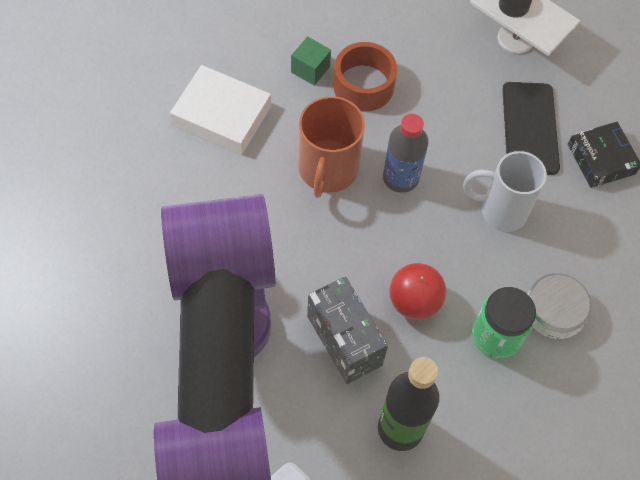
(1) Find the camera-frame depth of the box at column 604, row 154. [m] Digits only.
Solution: 1.41
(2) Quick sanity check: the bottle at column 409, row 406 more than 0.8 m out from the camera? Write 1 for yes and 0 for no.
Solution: 1
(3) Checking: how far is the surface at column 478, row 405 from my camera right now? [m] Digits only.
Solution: 1.27
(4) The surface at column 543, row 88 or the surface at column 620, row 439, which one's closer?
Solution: surface at column 620, row 439
